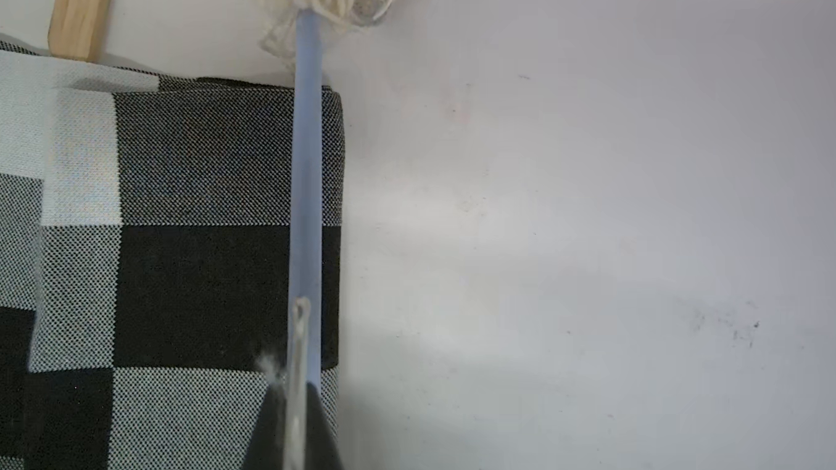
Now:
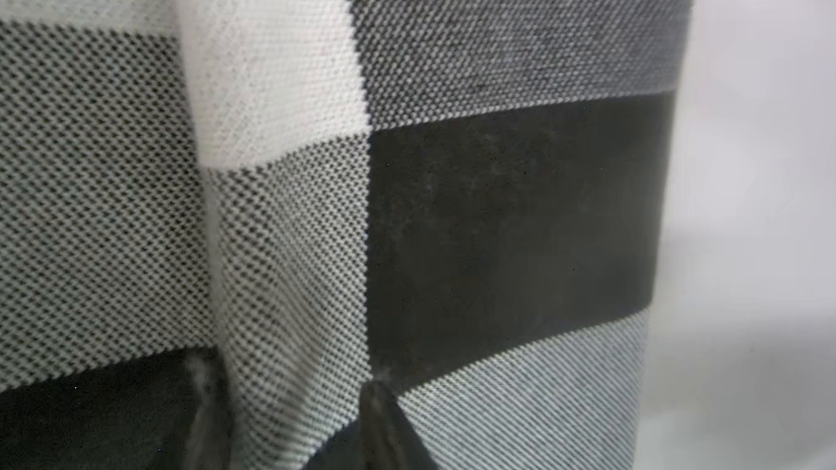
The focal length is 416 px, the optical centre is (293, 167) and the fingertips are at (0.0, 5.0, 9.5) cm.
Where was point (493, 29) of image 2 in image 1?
[196, 186]
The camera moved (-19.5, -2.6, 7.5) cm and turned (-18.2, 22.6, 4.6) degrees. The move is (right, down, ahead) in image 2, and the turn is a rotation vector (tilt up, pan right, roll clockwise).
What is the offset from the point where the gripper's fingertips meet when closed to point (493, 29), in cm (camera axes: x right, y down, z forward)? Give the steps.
In image 1: (196, 186)
Lens distortion: small
Corrected for the turn = (196, 186) rotated by (18.2, -22.6, -4.6) degrees = (-19, 57)
Parallax in x = -19 - 493 = -512 px
Pixels from centre = -19 - 293 = -312 px
Depth = (focal length * move right - pixels from centre * move ahead) / parallax = (416 * (-19.5) - (-312) * 7.5) / (-512) = (-8112 - (-2340)) / (-512) = -5772 / (-512) = 11.3 cm
Right of the camera: about 5.4 cm
Down from the camera: about -3.5 cm
From the fingertips = (right, down, depth) - fingertips = (5.4, -3.5, 11.3) - (0.0, 5.0, 9.5) = (5.4, -8.5, 1.8) cm
Is that point where the fingertips would close? no
